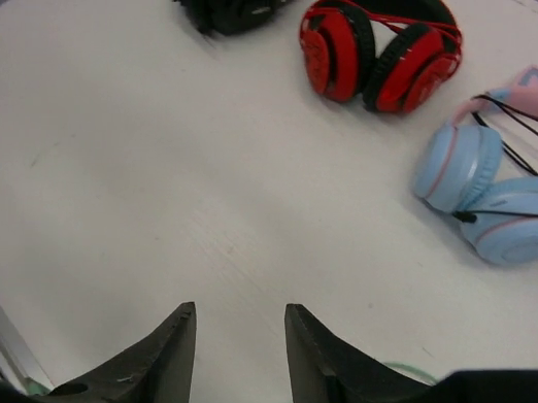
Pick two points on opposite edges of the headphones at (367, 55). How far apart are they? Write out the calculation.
Real span ≈ 16.0 cm
Edge pixels: (305, 55), (461, 55)
Span in the image = 461 - 305 = 156 px
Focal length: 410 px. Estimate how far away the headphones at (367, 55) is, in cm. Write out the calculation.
Distance = focal length * real span / span in the image = 410 * 16.0 / 156 = 42.1 cm
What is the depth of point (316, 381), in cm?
8.9
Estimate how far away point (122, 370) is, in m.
0.086
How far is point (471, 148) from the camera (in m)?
0.337
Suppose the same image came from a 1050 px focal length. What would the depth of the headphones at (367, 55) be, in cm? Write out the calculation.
Distance = focal length * real span / span in the image = 1050 * 16.0 / 156 = 107.7 cm
